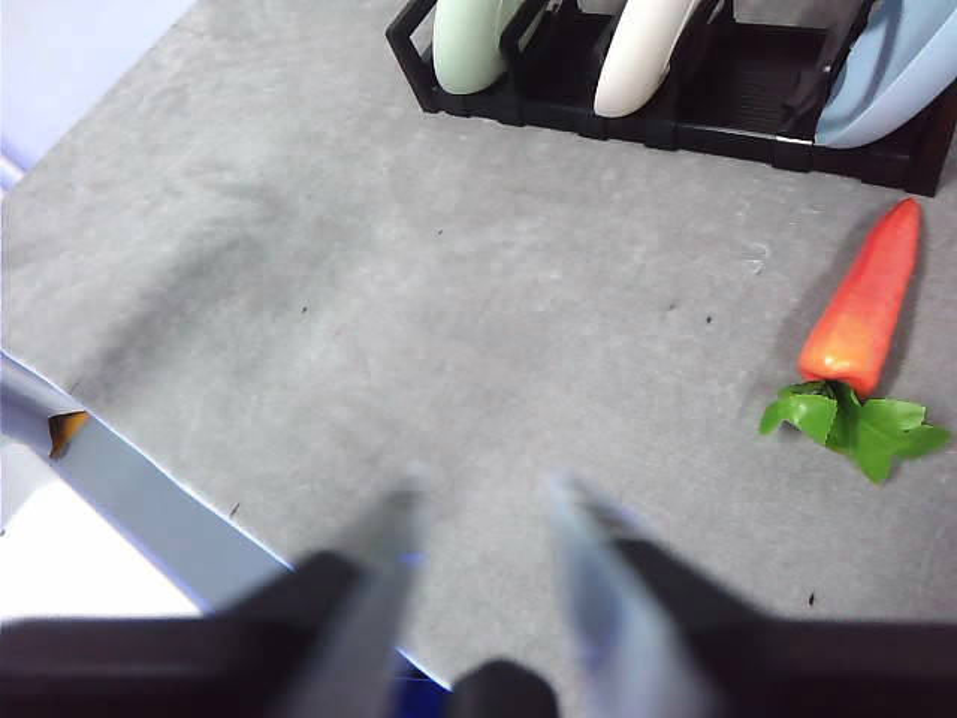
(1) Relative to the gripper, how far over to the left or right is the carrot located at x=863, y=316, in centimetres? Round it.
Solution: It's 20 centimetres to the right.
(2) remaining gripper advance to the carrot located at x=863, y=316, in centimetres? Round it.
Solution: 22 centimetres in the pointing direction.
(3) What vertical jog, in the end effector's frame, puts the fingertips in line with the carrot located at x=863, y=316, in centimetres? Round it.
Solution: You'd move 4 centimetres down.
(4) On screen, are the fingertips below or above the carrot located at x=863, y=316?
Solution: The fingertips appear below the carrot located at x=863, y=316 in the 2D image.
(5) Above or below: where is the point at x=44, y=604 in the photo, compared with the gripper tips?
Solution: In the photo, the point at x=44, y=604 is below the gripper tips.
